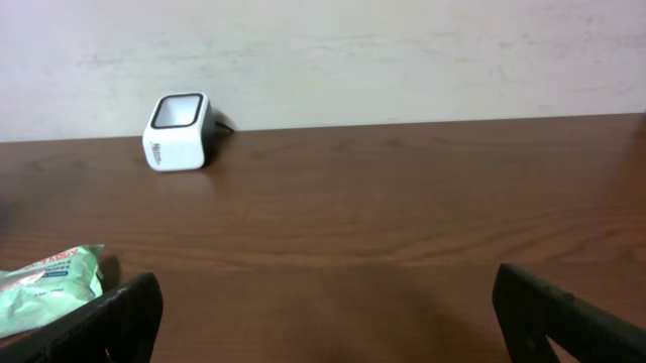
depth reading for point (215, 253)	0.343 m
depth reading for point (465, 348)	0.239 m
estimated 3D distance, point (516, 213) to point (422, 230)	0.112 m
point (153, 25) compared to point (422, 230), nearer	Point (422, 230)
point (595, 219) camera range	0.347 m
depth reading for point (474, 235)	0.339 m
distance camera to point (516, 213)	0.364 m
